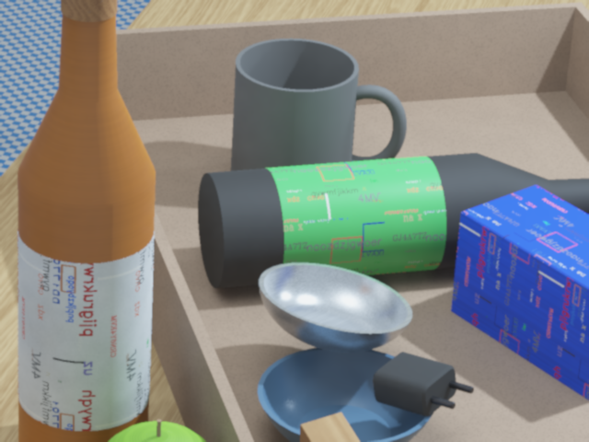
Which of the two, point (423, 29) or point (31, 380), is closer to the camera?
point (31, 380)

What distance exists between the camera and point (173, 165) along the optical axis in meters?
1.713

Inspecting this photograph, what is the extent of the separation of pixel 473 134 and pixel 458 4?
250 millimetres

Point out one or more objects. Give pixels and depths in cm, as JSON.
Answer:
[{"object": "plug", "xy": [417, 384], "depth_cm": 138.2}]

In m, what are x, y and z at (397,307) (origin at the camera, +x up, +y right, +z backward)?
(-0.053, 0.064, -1.470)

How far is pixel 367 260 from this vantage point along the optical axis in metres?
1.553

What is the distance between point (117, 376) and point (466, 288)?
0.293 meters

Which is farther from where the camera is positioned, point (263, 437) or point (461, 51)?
point (461, 51)

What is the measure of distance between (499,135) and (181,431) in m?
0.554

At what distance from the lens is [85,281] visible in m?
1.299

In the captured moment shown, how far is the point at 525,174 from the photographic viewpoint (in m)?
1.594

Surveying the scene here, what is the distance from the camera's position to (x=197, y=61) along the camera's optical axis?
176.0 cm

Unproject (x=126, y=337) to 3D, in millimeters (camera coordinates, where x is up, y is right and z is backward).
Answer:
(-65, -94, -1328)

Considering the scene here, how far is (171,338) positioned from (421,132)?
39.9cm

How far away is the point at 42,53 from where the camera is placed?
388.0 centimetres

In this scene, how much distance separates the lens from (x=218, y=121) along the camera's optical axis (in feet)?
5.834

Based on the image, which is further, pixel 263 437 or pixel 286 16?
pixel 286 16

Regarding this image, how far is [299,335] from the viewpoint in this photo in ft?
4.659
